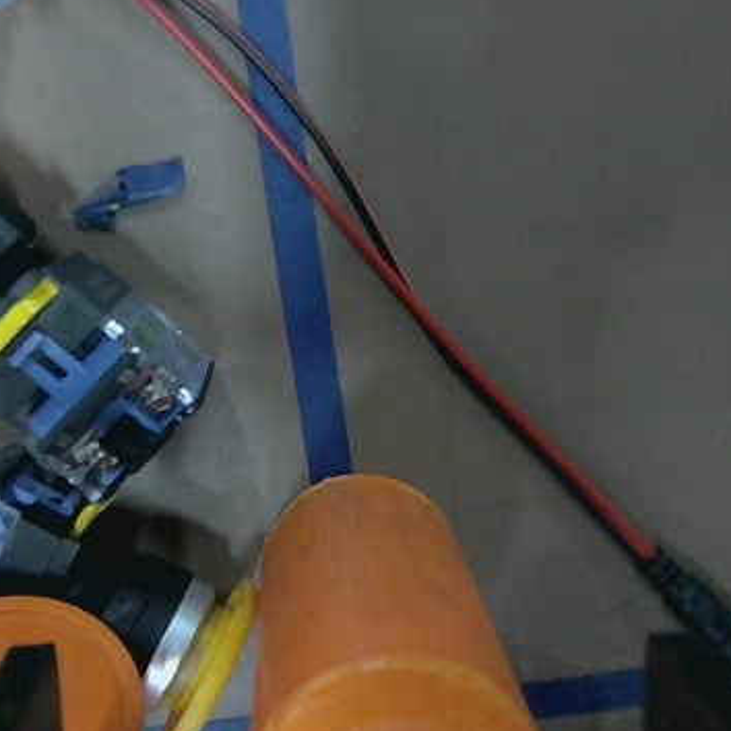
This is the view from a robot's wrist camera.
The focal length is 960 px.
Distance from the claw tips to the toppled orange cylinder located at (391, 707) is estimated at 21 mm.
